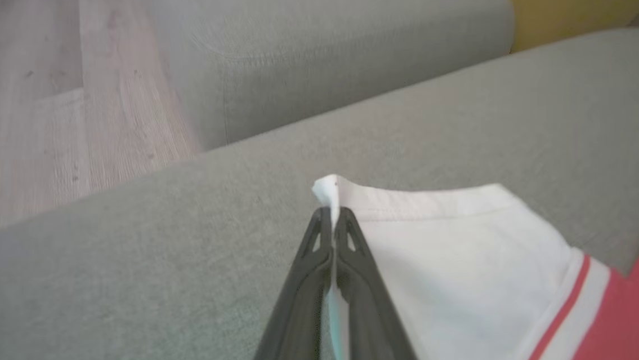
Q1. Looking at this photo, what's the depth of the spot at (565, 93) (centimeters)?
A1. 23.3 cm

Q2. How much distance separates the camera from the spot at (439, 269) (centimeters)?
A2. 12.6 cm

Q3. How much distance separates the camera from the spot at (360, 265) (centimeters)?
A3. 7.6 cm

